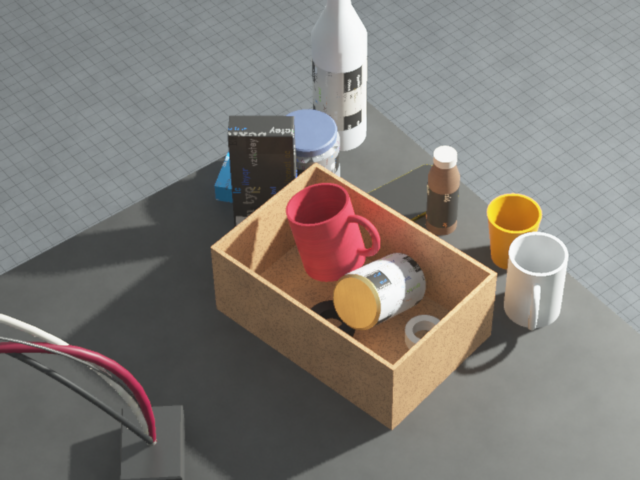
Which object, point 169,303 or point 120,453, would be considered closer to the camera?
point 120,453

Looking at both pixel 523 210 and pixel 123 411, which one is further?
pixel 523 210

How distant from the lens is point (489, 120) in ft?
12.12

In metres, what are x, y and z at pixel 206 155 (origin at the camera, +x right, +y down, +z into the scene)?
(-0.254, -0.189, 3.631)

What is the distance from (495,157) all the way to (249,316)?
5.343 ft

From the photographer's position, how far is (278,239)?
2161 mm

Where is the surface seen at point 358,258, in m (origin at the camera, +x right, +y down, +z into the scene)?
(0.049, 0.024, 2.071)

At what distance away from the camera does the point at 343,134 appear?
90.85 inches

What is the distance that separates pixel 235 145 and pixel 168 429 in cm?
38.6

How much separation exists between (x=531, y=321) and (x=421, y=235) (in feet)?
0.58

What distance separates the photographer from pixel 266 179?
2144mm

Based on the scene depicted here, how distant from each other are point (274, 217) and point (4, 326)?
0.38 meters

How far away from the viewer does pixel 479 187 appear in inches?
139.82

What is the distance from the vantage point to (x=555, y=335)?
2.10 meters

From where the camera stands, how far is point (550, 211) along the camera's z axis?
349.9cm

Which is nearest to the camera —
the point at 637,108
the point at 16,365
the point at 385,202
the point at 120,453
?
the point at 120,453

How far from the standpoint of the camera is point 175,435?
1950mm
